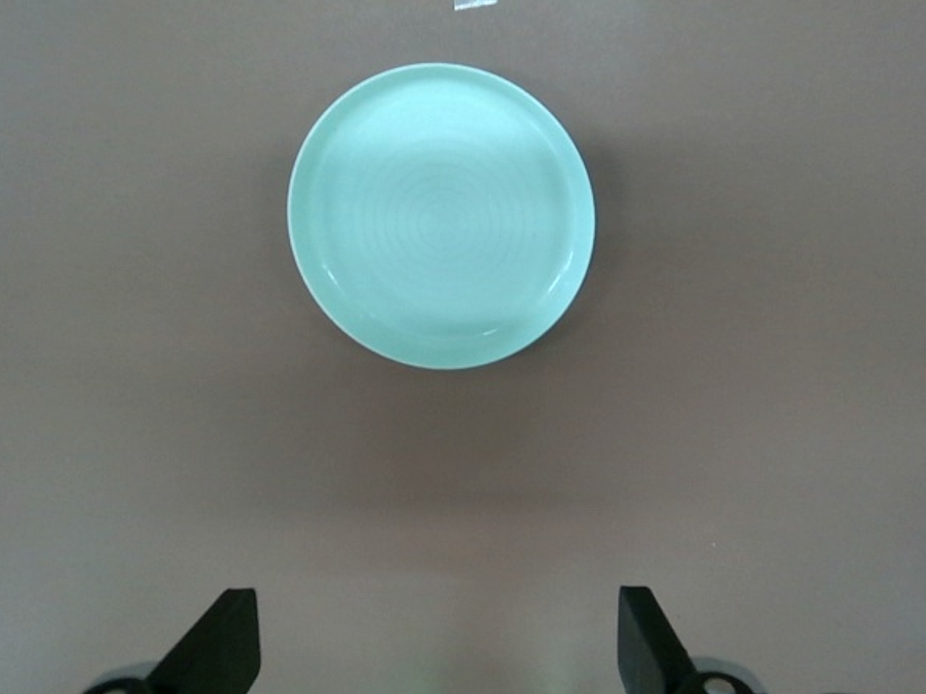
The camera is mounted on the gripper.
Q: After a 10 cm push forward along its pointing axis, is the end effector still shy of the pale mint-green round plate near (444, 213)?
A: yes
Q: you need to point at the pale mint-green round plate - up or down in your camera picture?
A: up
